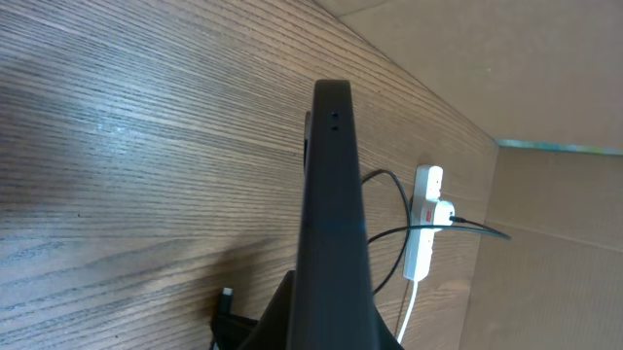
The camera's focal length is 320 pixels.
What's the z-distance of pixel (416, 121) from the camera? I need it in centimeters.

Pixel (416, 121) sits about 52.5 cm away.

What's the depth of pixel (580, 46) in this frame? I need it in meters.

Depth: 0.325 m.

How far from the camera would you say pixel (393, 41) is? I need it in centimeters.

I'd say 39.3 cm.

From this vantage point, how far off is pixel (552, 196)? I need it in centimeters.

About 78.7 cm from the camera.

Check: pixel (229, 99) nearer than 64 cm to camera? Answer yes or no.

yes

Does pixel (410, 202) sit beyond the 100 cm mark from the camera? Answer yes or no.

no

